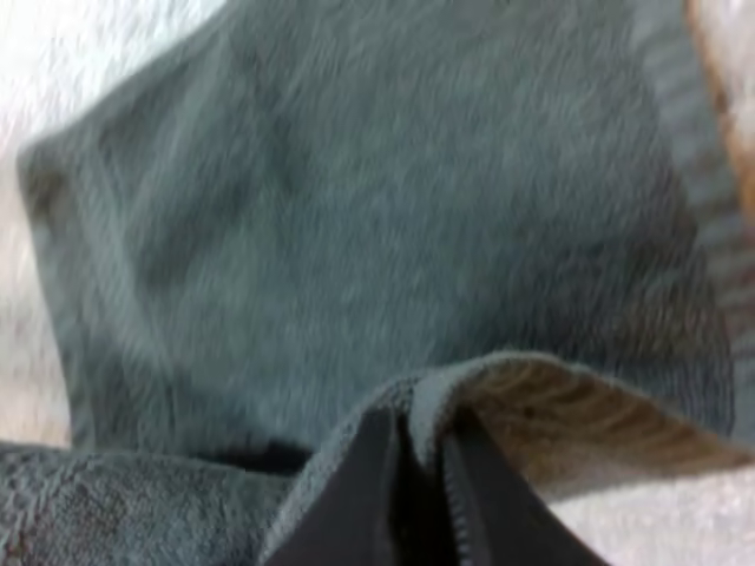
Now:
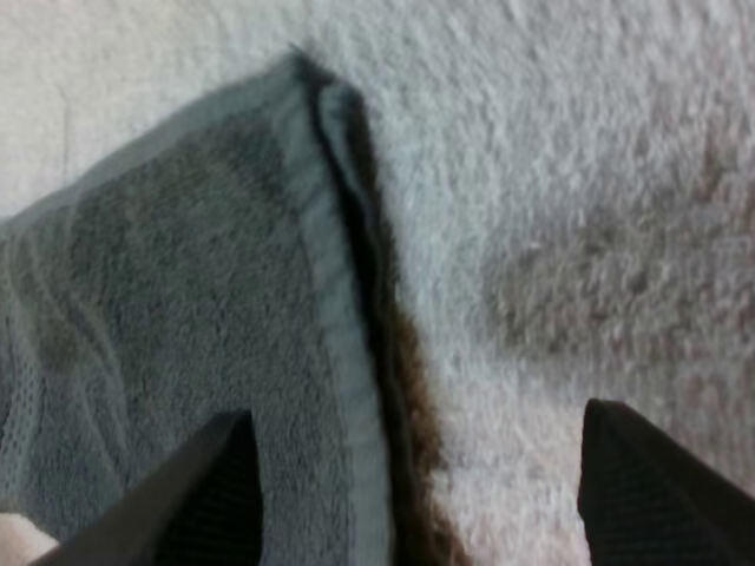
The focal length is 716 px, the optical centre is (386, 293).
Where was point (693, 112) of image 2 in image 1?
out of view
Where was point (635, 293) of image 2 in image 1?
out of view
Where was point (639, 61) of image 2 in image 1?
out of view
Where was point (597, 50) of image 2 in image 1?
out of view
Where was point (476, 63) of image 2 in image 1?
out of view
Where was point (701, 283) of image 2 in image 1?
out of view
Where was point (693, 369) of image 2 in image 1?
out of view
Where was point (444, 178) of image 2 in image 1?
out of view
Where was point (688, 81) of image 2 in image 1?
out of view
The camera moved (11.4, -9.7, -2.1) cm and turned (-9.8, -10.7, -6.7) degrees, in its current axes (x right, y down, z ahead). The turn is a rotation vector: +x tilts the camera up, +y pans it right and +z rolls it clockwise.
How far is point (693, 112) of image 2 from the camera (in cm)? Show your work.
Match in image 1: out of view, so can't triangulate
Estimated depth ≈ 11.4 cm
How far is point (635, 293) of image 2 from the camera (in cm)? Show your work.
Match in image 1: out of view, so can't triangulate
Estimated depth ≈ 12.6 cm
